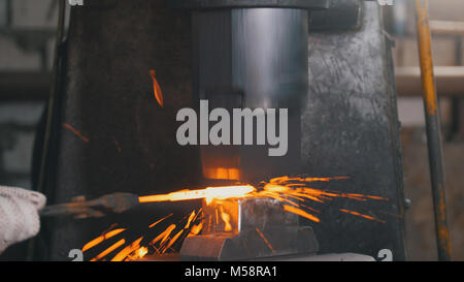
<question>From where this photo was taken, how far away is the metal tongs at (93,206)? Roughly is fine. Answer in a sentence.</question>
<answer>The depth of the metal tongs at (93,206) is 212 centimetres.</answer>
